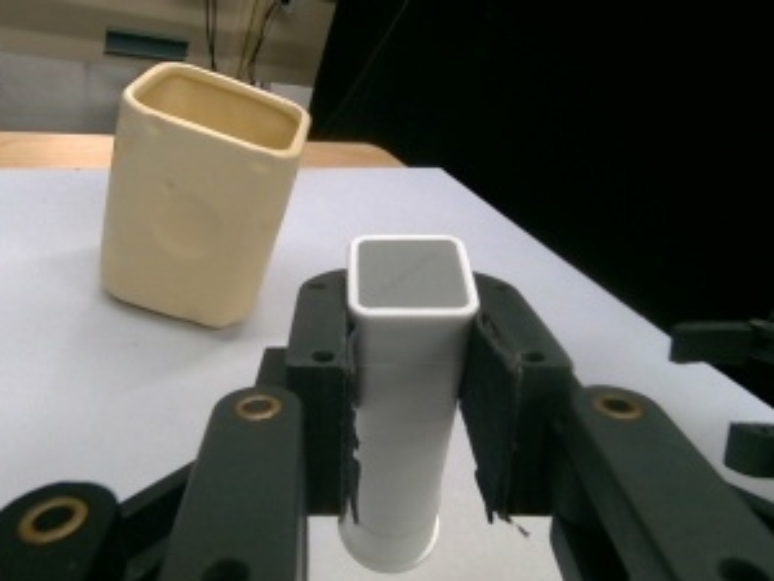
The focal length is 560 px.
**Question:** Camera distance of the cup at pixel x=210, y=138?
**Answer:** 23.2 centimetres.

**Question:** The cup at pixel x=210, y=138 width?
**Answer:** 7.7 centimetres.

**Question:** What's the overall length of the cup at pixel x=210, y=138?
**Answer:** 12.7 centimetres.

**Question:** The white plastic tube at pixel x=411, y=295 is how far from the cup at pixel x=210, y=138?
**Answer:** 16.3 centimetres.

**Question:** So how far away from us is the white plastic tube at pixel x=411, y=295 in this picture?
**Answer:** 9.8 centimetres.

